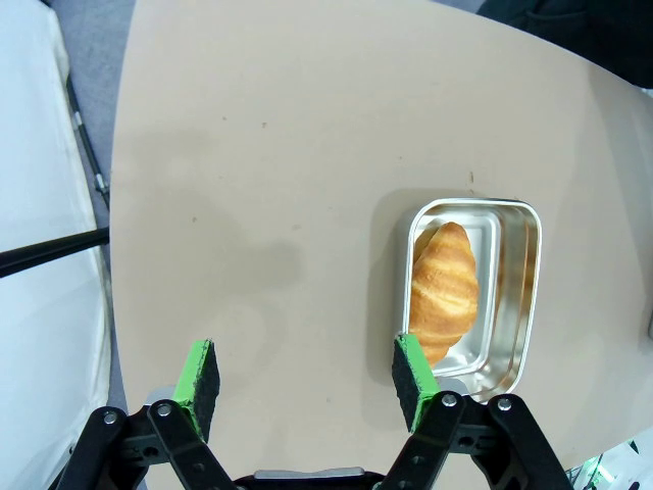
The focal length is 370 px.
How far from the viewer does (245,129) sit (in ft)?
0.92

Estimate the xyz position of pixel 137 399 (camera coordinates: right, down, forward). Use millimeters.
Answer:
(-180, 143, 302)

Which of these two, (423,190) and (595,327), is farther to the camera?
(595,327)

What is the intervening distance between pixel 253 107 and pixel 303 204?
0.09 m

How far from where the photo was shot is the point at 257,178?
0.29 metres

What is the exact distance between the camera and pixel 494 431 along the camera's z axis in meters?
0.09

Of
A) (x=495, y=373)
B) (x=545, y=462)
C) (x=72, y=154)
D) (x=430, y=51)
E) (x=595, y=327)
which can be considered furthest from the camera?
(x=72, y=154)

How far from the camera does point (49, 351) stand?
0.87m

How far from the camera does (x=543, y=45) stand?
310 millimetres

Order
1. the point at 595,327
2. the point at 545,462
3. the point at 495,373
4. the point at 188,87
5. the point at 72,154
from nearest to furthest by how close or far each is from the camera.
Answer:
the point at 545,462 < the point at 188,87 < the point at 495,373 < the point at 595,327 < the point at 72,154

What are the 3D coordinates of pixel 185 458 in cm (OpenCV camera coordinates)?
(-3.3, 4.9, 7.3)

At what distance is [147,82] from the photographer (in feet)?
0.86

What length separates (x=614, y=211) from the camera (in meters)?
0.36

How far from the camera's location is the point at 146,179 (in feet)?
0.90

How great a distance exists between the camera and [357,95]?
29.1cm

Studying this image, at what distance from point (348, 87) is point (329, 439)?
330mm

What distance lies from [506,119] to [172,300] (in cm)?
35.0

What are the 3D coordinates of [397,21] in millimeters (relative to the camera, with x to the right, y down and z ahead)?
(64, -205, 285)

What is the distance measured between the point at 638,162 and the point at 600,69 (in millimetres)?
134

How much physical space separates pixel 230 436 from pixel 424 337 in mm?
209

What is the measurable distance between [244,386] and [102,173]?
1.05 m

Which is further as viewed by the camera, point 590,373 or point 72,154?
point 72,154

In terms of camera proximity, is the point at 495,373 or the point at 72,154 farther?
the point at 72,154
